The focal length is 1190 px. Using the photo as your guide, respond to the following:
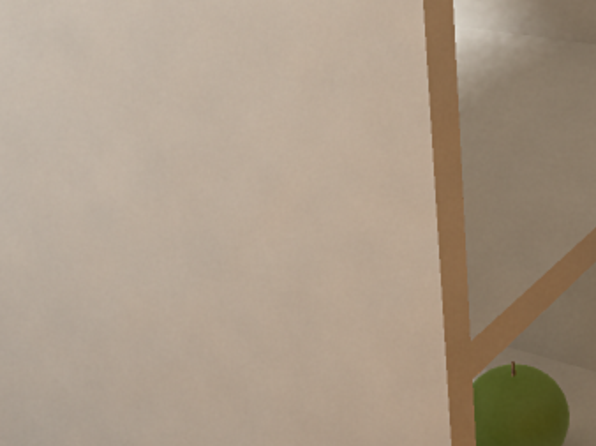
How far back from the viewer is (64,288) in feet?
1.874

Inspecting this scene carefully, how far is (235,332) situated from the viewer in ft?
1.658

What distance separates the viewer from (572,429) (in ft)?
2.600

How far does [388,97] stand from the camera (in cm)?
40.1

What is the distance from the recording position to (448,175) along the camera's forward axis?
1.345 feet

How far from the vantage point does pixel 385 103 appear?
0.403m
